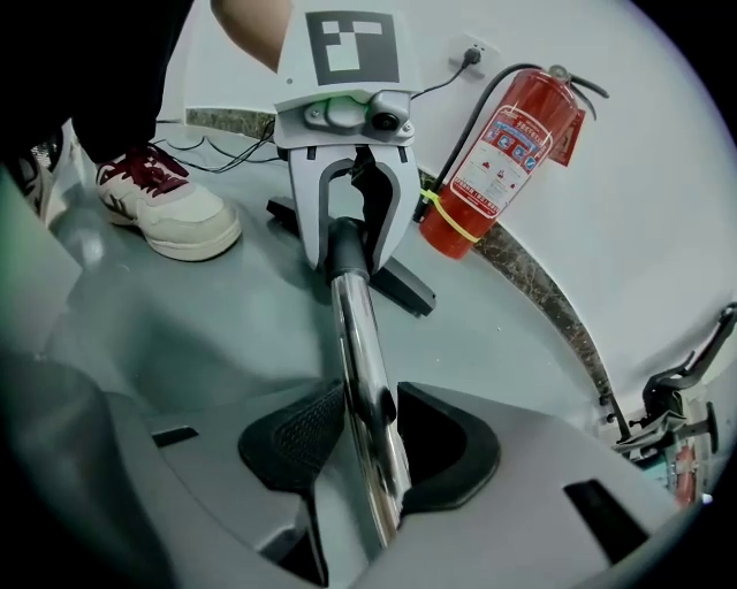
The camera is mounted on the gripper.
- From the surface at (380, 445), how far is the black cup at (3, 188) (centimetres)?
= No black cup visible.
- Which one's further back, the surface at (278, 368) or the surface at (272, 307)?
= surface at (272, 307)
- how far away is the chrome vacuum wand at (355, 335) from the camera in this shot
[centimetres]
= 10.9
- Depth estimate for the surface at (469, 356), please. [centimetres]
= 22.6
